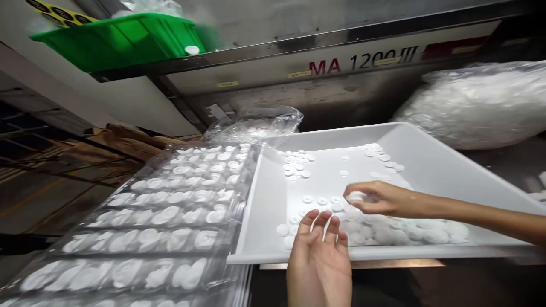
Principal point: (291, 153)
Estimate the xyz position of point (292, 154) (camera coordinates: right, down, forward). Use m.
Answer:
(0.005, 0.005, 0.506)

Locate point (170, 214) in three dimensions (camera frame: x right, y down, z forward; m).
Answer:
(-0.228, 0.156, 0.260)

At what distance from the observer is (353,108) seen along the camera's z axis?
0.574 m

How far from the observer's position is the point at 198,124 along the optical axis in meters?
0.595

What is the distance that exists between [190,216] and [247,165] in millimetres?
171

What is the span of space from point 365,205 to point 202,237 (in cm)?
27.0

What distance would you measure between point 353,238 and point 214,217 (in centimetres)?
27.5

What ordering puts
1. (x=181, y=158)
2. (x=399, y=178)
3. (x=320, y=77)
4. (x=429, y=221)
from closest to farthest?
(x=429, y=221) → (x=399, y=178) → (x=181, y=158) → (x=320, y=77)

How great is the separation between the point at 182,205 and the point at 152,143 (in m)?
1.331

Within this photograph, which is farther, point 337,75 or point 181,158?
point 337,75

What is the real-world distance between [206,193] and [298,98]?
490 millimetres

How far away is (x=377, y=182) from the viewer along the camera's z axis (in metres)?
0.214

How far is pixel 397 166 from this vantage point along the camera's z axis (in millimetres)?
392

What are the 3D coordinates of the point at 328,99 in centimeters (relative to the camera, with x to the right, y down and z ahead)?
(14.2, -26.9, 52.1)

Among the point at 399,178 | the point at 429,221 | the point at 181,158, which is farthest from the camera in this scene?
the point at 181,158

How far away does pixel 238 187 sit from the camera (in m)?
0.305

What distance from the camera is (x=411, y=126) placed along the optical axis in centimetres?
40.2

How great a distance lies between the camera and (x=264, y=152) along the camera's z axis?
0.442 meters

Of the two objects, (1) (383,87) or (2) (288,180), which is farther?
(1) (383,87)

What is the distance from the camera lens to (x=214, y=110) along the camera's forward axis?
0.523 meters

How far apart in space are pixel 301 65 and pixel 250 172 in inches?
18.52

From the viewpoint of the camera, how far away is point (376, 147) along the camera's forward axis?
1.576 ft
